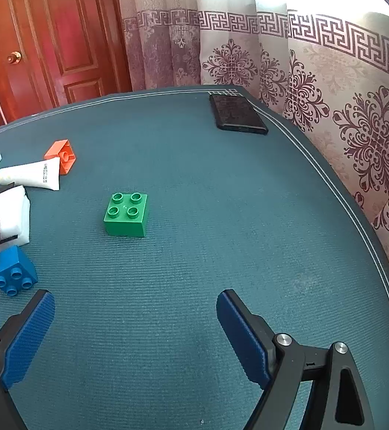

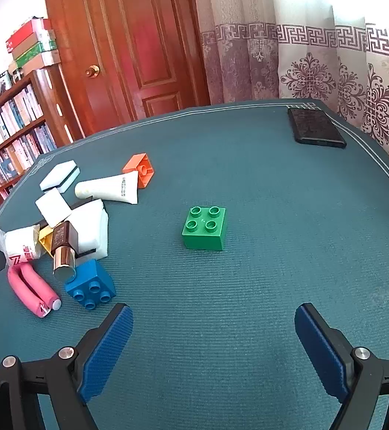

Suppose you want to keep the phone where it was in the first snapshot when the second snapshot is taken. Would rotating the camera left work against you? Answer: yes
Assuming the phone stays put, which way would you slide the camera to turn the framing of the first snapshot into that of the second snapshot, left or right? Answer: left
